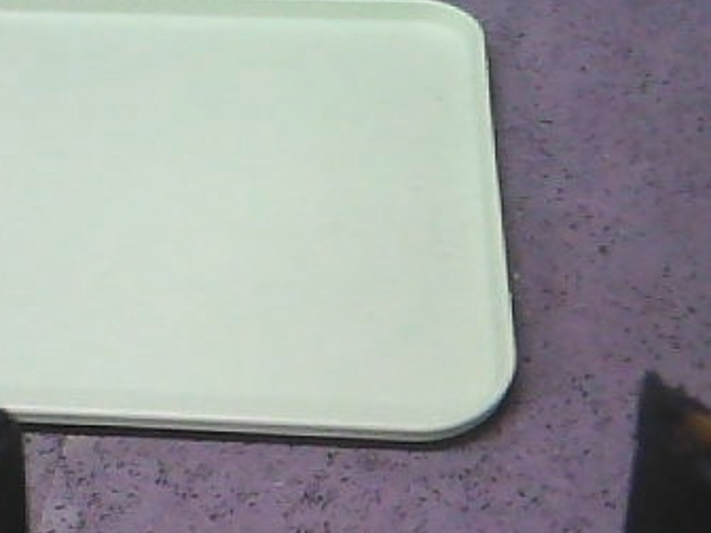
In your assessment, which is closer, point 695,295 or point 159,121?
point 695,295

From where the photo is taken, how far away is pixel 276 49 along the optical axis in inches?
19.76

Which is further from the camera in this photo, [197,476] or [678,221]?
[678,221]

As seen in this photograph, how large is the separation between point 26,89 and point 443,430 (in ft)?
0.86

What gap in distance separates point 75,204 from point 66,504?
13.6 cm

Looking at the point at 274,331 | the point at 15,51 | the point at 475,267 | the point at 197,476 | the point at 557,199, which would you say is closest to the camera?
the point at 197,476

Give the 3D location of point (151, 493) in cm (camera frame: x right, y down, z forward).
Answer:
(-6.4, 7.1, 33.0)

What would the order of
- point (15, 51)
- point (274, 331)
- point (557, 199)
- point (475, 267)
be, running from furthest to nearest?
point (15, 51)
point (557, 199)
point (475, 267)
point (274, 331)

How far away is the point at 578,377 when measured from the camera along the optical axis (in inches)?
14.43

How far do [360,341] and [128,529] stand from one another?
103 mm

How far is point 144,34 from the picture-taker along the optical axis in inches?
19.99

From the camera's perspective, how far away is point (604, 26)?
0.53 m

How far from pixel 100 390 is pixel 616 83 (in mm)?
283

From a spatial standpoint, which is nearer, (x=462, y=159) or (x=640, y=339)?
(x=640, y=339)

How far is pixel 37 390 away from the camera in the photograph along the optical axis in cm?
35.3

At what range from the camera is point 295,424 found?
0.34m

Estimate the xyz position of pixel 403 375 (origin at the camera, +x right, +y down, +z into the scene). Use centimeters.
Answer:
(1.6, 3.7, 36.2)

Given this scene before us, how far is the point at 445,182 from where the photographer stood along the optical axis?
0.43 metres

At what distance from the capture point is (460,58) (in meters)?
0.50

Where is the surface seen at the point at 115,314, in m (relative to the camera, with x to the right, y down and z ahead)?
(-0.088, 0.017, 0.378)

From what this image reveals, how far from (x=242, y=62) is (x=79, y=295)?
0.16 metres

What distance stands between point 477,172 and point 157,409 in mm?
174

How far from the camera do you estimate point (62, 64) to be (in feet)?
1.59
